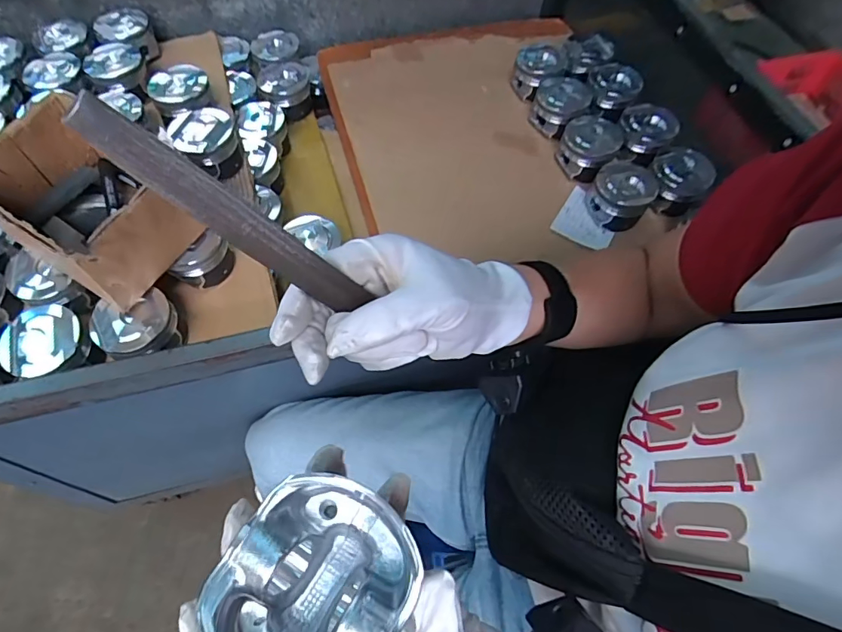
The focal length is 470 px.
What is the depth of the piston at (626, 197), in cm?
67.6
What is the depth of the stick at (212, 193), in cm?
20.4
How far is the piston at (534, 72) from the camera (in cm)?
80.0
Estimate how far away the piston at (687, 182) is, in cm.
68.4
